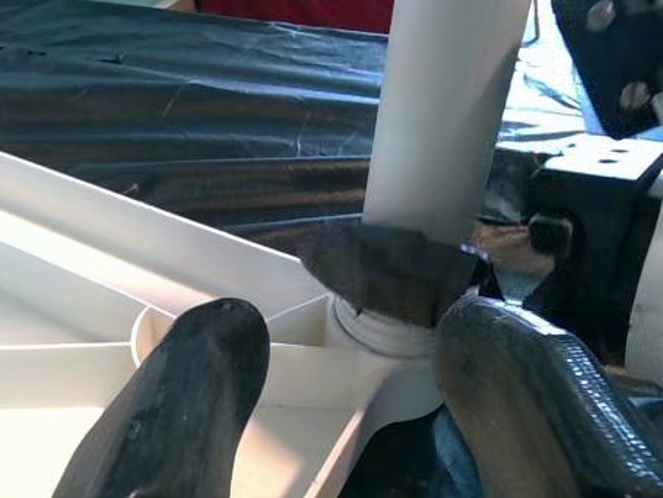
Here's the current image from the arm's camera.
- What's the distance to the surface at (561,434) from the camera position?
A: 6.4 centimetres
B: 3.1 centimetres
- A
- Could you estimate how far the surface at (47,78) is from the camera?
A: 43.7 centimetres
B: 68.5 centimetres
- A
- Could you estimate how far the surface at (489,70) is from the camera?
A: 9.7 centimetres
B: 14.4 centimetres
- B
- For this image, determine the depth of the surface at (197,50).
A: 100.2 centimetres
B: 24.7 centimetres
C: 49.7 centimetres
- C
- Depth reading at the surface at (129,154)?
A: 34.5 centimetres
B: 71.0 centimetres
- A
